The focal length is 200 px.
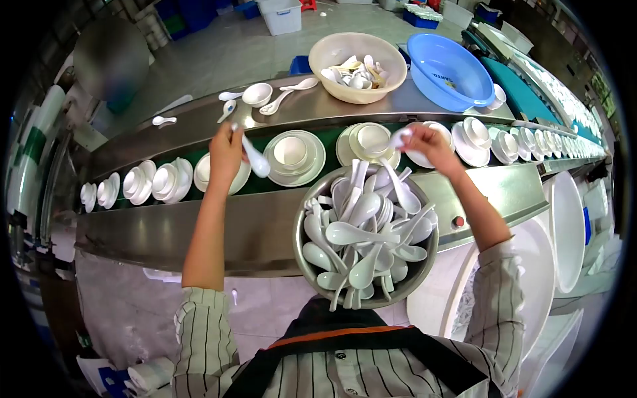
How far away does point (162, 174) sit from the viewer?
460 millimetres

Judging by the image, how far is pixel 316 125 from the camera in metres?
0.57

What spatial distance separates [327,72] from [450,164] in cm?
44.6

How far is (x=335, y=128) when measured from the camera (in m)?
0.57

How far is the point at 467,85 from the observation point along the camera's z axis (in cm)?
52.1

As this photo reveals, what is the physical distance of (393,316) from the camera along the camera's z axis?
1.08 m

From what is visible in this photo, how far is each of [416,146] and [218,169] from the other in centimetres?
33.6

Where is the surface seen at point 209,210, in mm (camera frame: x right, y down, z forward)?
(-165, 35, 284)

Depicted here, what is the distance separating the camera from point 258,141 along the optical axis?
1.845 feet

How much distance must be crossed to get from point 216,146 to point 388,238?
1.034 feet

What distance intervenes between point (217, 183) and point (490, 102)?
0.78 meters

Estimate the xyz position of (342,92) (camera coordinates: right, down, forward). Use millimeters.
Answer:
(67, -249, 490)

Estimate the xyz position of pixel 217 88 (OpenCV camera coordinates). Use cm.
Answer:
(-101.1, -102.4, 173.2)

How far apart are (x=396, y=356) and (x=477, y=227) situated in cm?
25.7

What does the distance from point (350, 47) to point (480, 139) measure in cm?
49.3

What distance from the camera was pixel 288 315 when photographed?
1084 mm

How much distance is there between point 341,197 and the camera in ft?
1.23

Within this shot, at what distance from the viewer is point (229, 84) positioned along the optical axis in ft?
5.71
